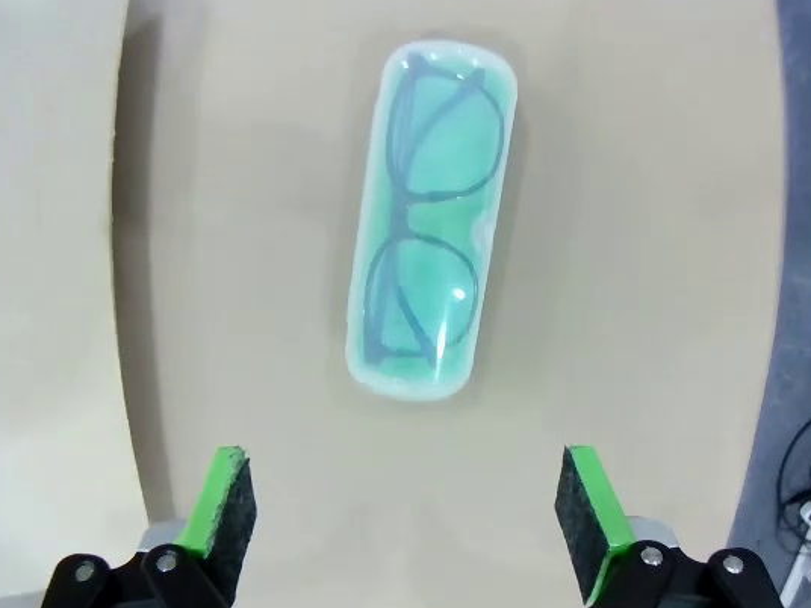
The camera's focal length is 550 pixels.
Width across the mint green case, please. That'd be about 6.0 cm.
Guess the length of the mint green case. Roughly 16.7 cm.
